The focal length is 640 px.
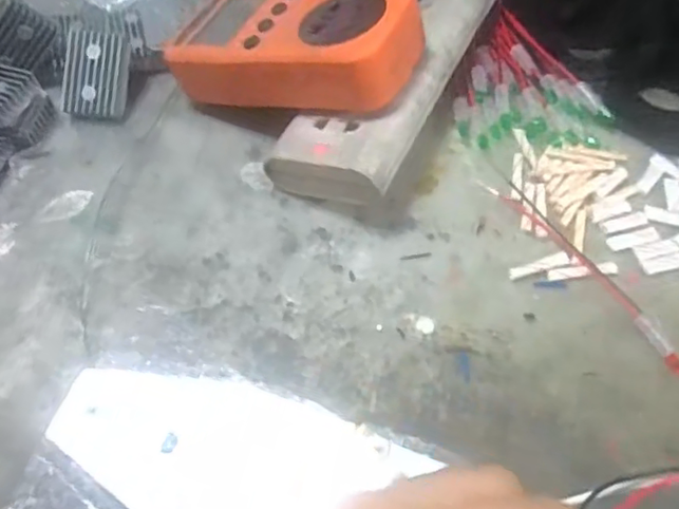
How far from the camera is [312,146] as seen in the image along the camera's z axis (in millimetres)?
296

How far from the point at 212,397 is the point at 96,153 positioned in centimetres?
15.9

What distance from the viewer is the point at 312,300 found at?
0.950 ft

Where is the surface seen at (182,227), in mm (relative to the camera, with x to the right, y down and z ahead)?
(-77, -13, 308)

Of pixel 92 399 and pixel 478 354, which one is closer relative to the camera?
pixel 92 399

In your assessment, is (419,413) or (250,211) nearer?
(419,413)

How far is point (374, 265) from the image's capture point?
299 millimetres

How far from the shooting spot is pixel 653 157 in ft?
1.084

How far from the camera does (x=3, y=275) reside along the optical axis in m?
0.295

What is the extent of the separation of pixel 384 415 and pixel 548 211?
0.421 feet

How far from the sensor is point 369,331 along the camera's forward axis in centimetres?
28.3

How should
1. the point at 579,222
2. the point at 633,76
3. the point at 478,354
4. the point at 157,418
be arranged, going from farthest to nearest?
the point at 633,76
the point at 579,222
the point at 478,354
the point at 157,418

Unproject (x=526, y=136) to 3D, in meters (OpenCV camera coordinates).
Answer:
(0.096, -0.061, 0.334)

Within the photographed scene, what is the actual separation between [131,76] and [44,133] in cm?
5.8

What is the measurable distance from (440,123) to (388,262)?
9.0 cm

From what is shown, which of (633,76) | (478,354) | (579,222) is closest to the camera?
(478,354)

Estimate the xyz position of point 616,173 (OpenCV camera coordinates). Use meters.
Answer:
(0.136, -0.040, 0.323)

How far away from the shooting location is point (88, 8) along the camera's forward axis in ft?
1.221

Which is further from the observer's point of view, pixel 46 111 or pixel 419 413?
pixel 46 111

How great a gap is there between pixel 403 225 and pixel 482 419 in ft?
0.314

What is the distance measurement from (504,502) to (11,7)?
1.101 feet

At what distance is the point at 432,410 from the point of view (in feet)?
0.872

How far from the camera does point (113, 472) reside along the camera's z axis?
23.5 cm
